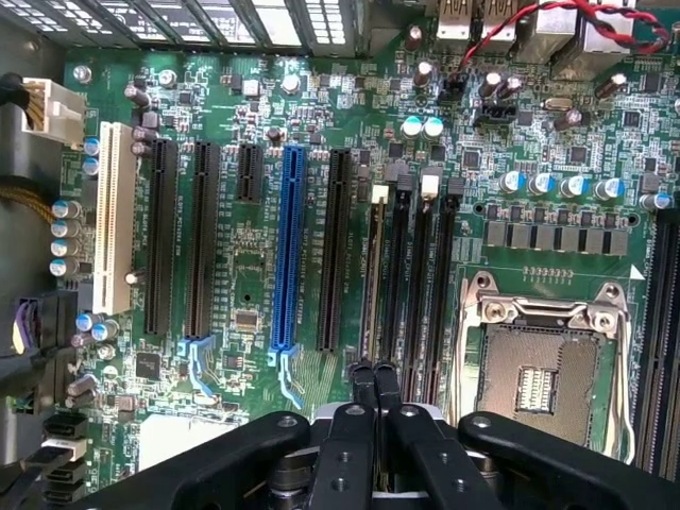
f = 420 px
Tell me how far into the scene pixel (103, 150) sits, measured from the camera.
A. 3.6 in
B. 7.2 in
B
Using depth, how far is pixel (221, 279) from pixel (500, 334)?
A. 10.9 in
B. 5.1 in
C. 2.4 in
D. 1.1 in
B
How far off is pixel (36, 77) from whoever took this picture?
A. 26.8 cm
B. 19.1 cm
B
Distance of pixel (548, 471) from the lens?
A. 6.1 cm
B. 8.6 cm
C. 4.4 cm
B
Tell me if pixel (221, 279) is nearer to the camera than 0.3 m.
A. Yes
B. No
A
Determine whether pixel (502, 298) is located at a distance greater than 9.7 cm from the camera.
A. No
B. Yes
B
